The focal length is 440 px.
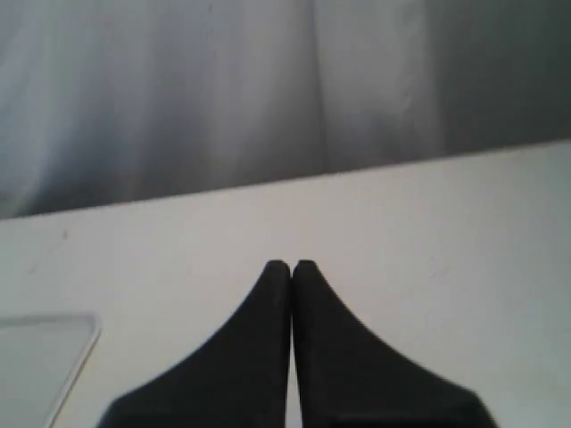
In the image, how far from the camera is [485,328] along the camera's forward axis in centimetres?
41.7

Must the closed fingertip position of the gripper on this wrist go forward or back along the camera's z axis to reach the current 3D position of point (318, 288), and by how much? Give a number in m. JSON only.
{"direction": "back", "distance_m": 0.022}

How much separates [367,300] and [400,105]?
0.926 ft

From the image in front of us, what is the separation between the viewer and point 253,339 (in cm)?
7.7

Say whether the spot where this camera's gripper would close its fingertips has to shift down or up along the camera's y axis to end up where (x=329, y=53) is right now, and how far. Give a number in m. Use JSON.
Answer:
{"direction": "up", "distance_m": 0.216}

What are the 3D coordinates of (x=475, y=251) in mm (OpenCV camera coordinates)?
(211, 62, 487)

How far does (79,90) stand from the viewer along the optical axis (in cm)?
61.9

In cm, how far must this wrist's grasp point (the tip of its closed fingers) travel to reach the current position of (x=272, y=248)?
43.5

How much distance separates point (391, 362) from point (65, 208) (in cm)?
77.3

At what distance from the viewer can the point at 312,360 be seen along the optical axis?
0.228ft

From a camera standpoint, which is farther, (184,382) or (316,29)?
(316,29)

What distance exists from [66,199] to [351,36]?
519 millimetres

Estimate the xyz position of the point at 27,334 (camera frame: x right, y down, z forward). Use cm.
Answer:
(-30.3, 16.5, 52.3)

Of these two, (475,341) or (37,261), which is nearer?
(475,341)

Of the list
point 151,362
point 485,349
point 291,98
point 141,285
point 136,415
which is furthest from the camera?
point 291,98

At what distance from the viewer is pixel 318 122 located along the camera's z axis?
626 mm

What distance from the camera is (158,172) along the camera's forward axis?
2.275ft

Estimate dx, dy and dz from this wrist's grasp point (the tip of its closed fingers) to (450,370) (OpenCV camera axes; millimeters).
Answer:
(145, 122, 273)

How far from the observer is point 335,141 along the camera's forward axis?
643 mm

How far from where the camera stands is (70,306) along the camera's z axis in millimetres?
546

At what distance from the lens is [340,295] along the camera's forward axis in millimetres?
478

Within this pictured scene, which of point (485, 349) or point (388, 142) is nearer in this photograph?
point (485, 349)

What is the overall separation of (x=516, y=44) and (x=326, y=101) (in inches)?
9.71

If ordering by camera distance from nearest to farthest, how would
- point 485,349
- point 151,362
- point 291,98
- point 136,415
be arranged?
point 136,415
point 485,349
point 151,362
point 291,98

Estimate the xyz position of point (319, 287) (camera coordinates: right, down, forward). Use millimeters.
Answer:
(8, 21, 99)

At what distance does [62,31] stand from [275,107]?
0.957ft

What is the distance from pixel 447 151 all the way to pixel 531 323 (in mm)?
299
